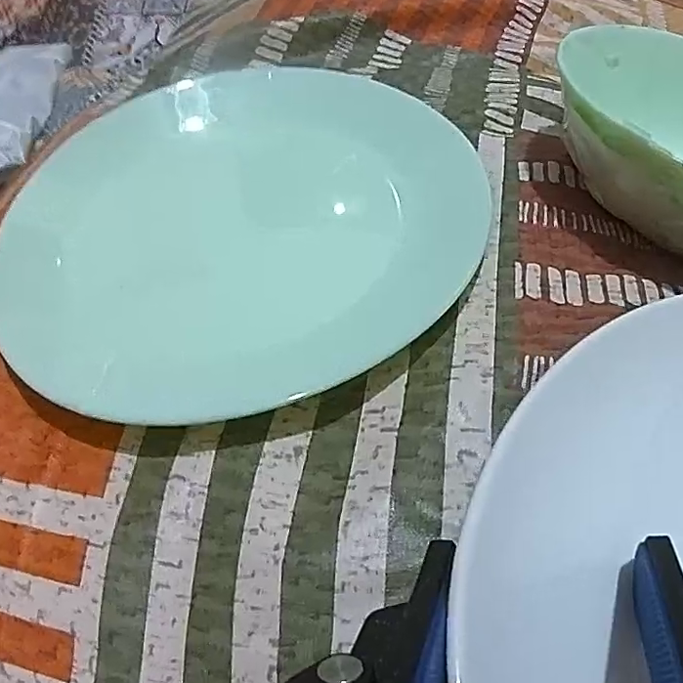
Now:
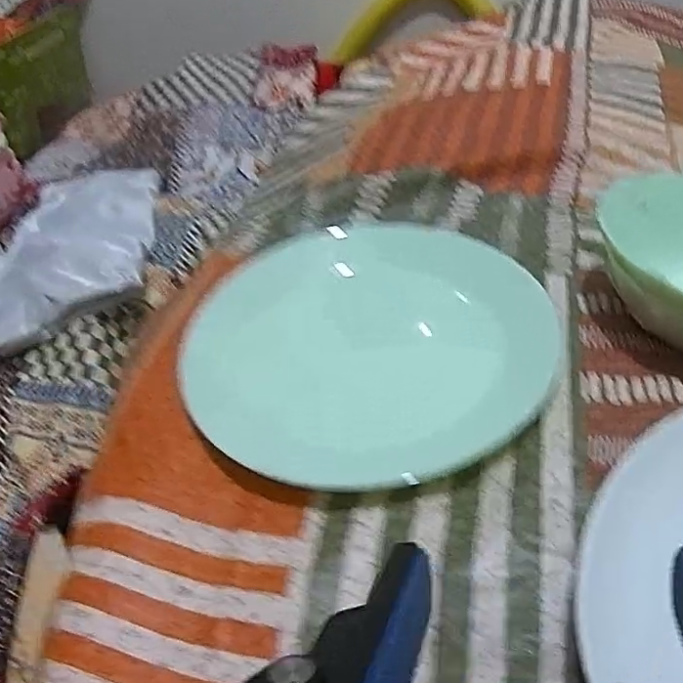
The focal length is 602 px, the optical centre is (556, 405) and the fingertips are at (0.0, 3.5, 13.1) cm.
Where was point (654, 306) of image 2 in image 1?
[623, 175]
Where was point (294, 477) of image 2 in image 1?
[98, 407]
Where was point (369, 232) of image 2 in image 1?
[255, 74]
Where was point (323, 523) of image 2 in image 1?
[134, 475]
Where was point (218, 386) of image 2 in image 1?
[29, 279]
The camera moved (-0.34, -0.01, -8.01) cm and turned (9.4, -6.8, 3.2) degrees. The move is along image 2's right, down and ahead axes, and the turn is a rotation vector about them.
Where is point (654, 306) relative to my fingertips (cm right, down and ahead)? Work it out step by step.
Match in image 1: (623, 175)
Lens distortion: too large to triangulate
Estimated depth ≈ 27.3 cm
Right of the camera = (x − centre x) × depth / focal length = (654 − 556) × 27.3 / 602 = 4.4 cm
Down from the camera = (y − centre y) × depth / focal length = (306 − 405) × 27.3 / 602 = -4.5 cm
From the fingertips = (right, down, depth) − fingertips = (4.4, -4.5, 27.3) − (0.0, 3.5, 13.1) = (4.4, -8.0, 14.2) cm
If I closed now, would that point be between the fingertips? no
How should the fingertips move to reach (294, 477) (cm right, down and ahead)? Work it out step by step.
Match in image 1: (98, 407)
Lens distortion: too large to triangulate
Estimated depth ≈ 20.8 cm
Right of the camera ≈ -9.7 cm
Down from the camera ≈ 2.7 cm
From the fingertips = (right, down, depth) − fingertips = (-9.7, 2.7, 20.8) − (0.0, 3.5, 13.1) = (-9.7, -0.8, 7.7) cm
If I closed now, would that point be between the fingertips? no
